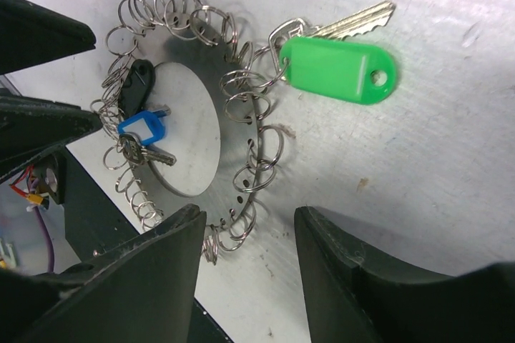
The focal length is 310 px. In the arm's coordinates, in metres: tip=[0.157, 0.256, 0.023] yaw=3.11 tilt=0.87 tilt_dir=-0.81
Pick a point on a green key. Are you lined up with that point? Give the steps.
Green key: pixel (345, 71)
Spot straight below the gripper: (272, 197)
Error right in the image ≈ 0.036 m
Error up in the image ≈ 0.064 m
Image right, in the arm's axes = (cos(yaw), sin(yaw)) = (cos(3.11), sin(3.11)) = (-1.000, 0.032)
Image up, in the arm's axes = (-sin(yaw), cos(yaw)) = (-0.032, -1.000)
Move = error right × image right + error up × image up = 0.036 × (-1.000, 0.032) + 0.064 × (-0.032, -1.000) = (-0.038, -0.063) m
New position = tip + move = (0.157, 0.256) + (-0.038, -0.063) = (0.119, 0.193) m
Distance to move = √((-0.038)² + (-0.063)²) = 0.074 m
Lined up (within 0.02 m)? 0.074 ≥ 0.02, so no
